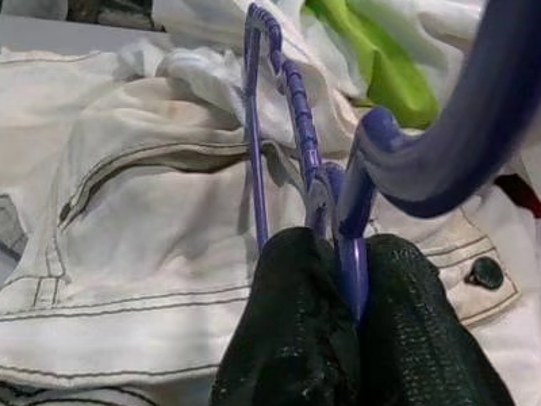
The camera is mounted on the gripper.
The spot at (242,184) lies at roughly 9.1 in from the camera.
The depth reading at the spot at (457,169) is 2.2 in.
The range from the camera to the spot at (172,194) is 8.8 in.
